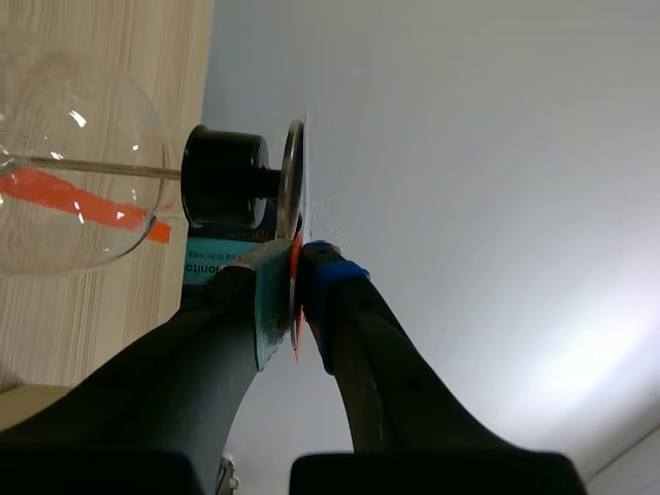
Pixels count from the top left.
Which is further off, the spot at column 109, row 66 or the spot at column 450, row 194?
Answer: the spot at column 450, row 194
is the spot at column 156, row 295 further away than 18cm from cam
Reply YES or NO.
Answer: YES
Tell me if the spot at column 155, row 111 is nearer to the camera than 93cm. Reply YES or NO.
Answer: YES
